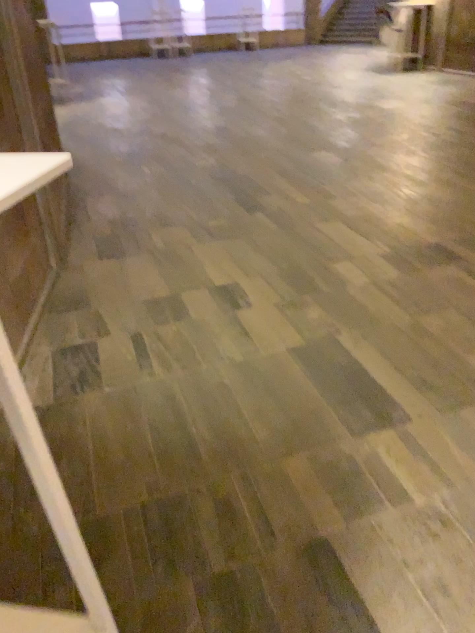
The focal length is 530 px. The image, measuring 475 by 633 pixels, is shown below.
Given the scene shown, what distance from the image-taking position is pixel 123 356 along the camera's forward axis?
2.38 m

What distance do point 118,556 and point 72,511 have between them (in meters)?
0.22

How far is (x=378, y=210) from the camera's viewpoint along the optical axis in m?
3.90

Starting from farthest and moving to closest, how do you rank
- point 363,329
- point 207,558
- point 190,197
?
point 190,197, point 363,329, point 207,558

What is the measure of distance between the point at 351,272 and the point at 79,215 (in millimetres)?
2145

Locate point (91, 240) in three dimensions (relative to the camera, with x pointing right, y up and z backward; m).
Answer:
(-0.98, 0.47, -3.59)

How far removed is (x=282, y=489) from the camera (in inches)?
66.3

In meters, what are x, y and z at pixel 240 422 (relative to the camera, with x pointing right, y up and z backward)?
(0.01, -0.42, -1.96)

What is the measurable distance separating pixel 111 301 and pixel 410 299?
157 cm

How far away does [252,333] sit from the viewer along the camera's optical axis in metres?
2.49

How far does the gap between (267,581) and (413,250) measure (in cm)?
238

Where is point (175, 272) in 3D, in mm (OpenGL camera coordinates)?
(-358, 222, -3117)

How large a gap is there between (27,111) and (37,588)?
2.10 metres

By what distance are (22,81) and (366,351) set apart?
2.03 m

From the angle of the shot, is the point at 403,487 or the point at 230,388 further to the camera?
the point at 230,388

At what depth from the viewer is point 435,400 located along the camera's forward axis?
202 centimetres

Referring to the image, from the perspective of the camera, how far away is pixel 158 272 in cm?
313

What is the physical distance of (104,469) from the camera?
1.78 m

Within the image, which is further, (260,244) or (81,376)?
(260,244)

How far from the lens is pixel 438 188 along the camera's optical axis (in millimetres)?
4305

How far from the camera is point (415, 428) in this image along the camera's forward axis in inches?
74.7

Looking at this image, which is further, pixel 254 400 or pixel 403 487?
pixel 254 400

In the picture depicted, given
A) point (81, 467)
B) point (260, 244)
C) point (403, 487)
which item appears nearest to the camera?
point (403, 487)
